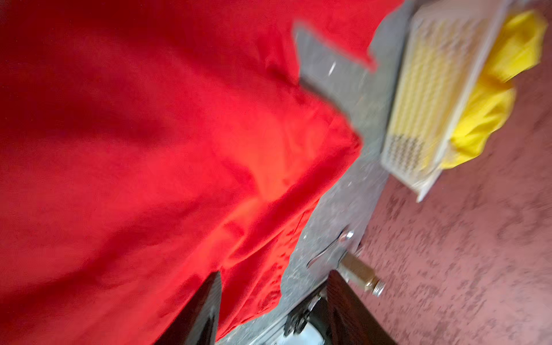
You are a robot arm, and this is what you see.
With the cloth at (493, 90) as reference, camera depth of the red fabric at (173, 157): closer.
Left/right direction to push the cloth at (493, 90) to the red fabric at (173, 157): left.
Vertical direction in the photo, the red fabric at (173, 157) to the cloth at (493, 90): up.
